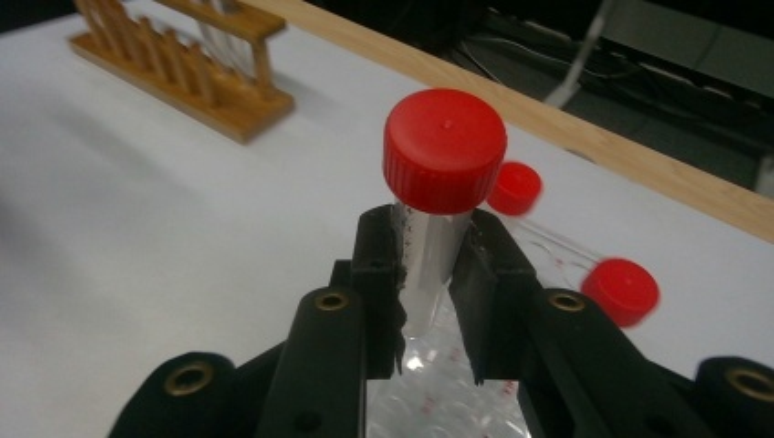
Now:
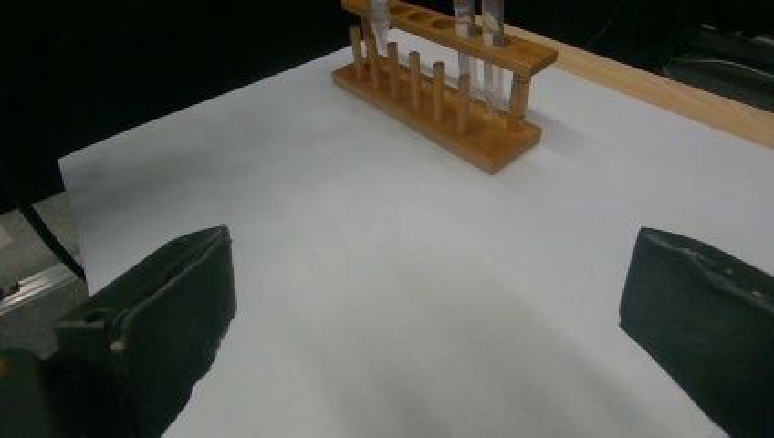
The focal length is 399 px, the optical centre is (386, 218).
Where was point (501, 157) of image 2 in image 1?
[249, 127]
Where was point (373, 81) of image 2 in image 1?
[114, 49]
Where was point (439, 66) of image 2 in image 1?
[170, 33]
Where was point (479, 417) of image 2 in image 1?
hidden
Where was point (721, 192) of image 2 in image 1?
hidden
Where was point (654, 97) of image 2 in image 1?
[407, 67]
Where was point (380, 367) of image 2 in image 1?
[100, 353]
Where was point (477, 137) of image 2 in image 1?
[228, 108]
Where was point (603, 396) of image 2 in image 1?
hidden
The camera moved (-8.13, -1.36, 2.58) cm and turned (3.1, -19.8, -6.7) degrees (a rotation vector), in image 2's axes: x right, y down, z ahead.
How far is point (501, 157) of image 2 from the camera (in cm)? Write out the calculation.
Match in image 1: (249, 127)
Lens distortion: small
Without the rotation = (249, 127) rotated by (-3.1, 19.8, 6.7) degrees = (402, 147)
Parallax in x = 402 − 501 = -99 px
Pixels from centre = 402 − 386 = 16 px
Depth = (focal length × move right − pixels from centre × move ahead) / parallax = (399 × (-8.13) − 16 × 2.58) / (-99) = (-3243.87 − 41.28) / (-99) = -3285.15 / (-99) = 33.2 cm
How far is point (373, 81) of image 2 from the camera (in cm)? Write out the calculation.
Match in image 1: (114, 49)
Lens distortion: small
Without the rotation = (114, 49) rotated by (-3.1, 19.8, 6.7) degrees = (302, 77)
Parallax in x = 302 − 373 = -71 px
Pixels from centre = 302 − 386 = -84 px
Depth = (focal length × move right − pixels from centre × move ahead) / parallax = (399 × (-8.13) − (-84) × 2.58) / (-71) = (-3243.87 − (-216.72)) / (-71) = -3027.15 / (-71) = 42.6 cm
